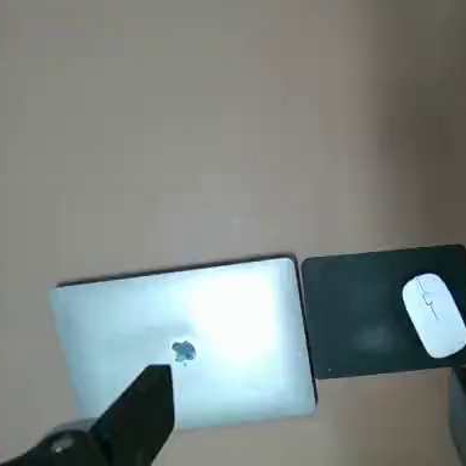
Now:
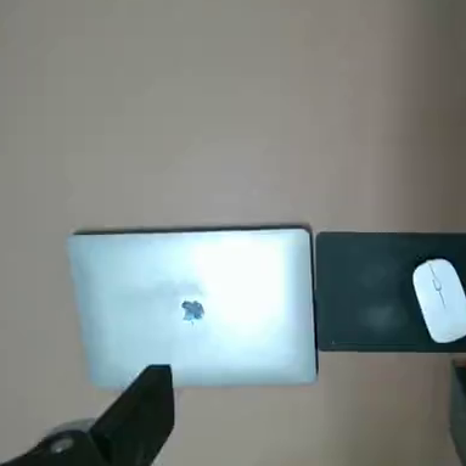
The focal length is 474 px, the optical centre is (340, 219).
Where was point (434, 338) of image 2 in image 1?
[431, 354]
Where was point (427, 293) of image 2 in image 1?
[419, 309]
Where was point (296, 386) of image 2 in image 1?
[297, 418]
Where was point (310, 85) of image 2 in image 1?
[280, 114]
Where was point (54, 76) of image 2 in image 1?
[23, 130]
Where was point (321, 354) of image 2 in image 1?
[319, 383]
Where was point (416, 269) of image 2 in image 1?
[405, 286]
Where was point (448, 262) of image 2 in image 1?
[436, 276]
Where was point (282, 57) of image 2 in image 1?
[249, 89]
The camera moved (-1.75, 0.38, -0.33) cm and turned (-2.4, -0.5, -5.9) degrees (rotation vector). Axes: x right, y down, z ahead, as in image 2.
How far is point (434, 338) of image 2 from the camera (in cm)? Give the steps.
Same point in image 1: (431, 354)
Lens distortion: small
Corrected for the turn = (431, 354) rotated by (2.4, 0.5, 5.9) degrees = (421, 342)
Parallax in x = 421 - 434 = -13 px
Pixels from centre = 421 - 340 = 81 px
Depth = (focal length * move right - pixels from centre * move ahead) / parallax = (474 * (-1.75) - 81 * (-0.33)) / (-13) = (-829.5 - (-26.73)) / (-13) = -802.77 / (-13) = 61.8 cm
